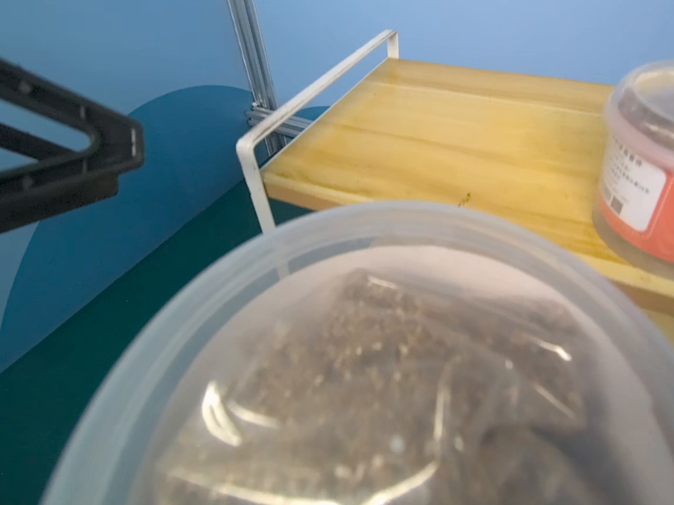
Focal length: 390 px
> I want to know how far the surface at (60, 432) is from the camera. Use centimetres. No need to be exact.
roughly 54 cm
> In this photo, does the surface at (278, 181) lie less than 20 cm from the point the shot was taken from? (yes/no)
no
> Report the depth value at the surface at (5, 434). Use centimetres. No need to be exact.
roughly 55 cm
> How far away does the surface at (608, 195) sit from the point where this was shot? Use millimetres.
roughly 161 mm
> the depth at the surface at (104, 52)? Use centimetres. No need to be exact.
roughly 60 cm
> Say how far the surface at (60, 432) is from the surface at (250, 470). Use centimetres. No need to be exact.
roughly 59 cm
